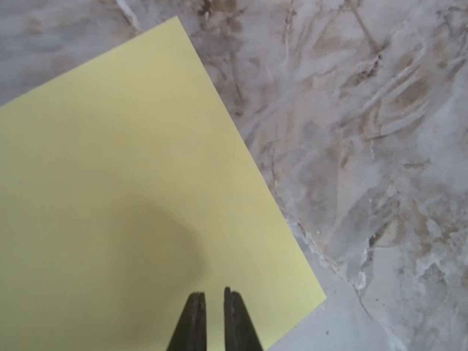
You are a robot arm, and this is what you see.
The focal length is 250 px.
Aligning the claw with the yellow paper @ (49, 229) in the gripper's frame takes 6.6 cm to the left and 2.1 cm up.
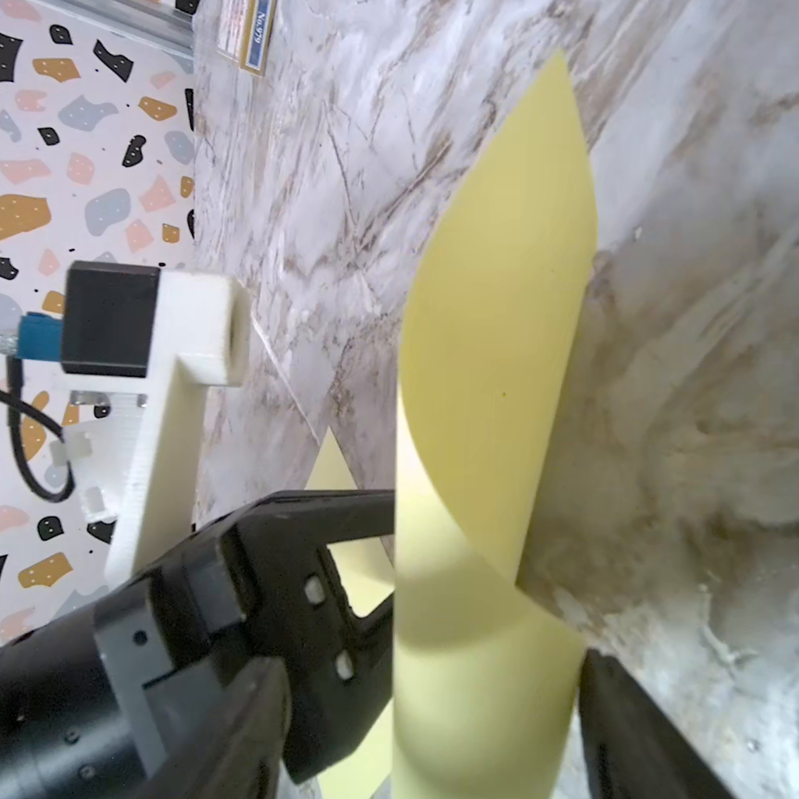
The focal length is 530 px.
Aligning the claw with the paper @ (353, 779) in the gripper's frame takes 4.2 cm to the left and 19.5 cm down.
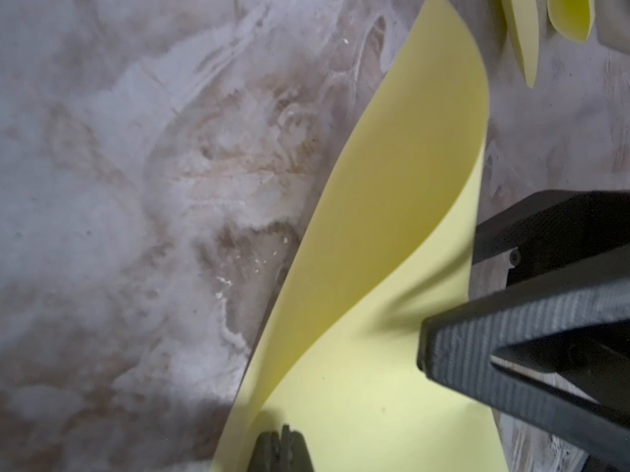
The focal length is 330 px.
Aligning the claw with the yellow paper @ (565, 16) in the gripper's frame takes 19.5 cm to the right and 12.4 cm up.
